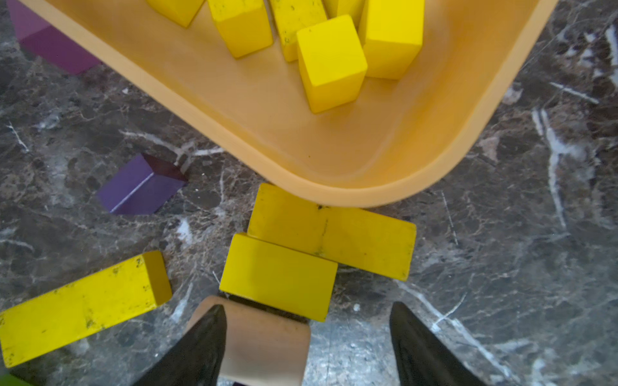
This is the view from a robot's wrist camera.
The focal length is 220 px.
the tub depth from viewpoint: 7.0 cm
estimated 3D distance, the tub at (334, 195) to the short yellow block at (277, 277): 6.8 cm
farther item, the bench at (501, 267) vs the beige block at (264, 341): The bench
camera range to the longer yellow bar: 11.8 cm
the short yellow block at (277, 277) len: 5.9 cm
